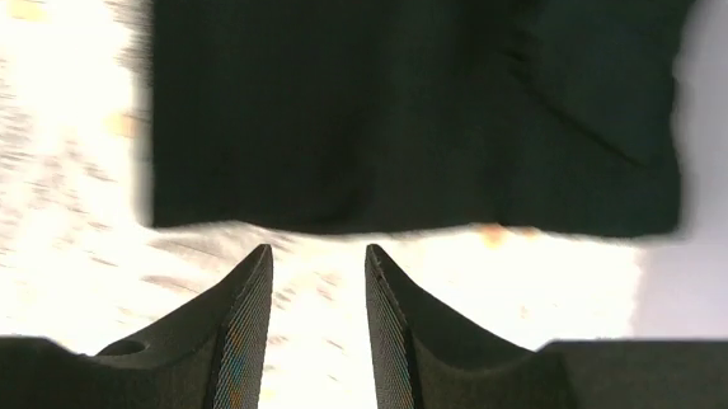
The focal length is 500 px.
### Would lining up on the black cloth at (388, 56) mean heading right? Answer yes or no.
yes

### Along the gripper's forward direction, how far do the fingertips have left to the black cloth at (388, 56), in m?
0.160 m

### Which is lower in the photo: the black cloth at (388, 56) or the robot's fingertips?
the robot's fingertips

